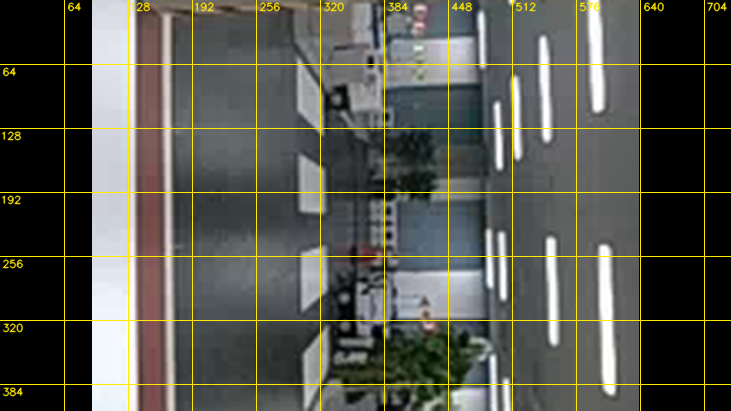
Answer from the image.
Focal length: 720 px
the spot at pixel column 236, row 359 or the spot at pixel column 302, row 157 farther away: the spot at pixel column 302, row 157
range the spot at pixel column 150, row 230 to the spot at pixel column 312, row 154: 449 cm
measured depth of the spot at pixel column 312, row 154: 740 cm
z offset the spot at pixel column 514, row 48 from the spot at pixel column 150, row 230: 535 cm
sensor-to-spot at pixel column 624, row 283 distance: 592 cm
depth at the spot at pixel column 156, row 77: 304 cm
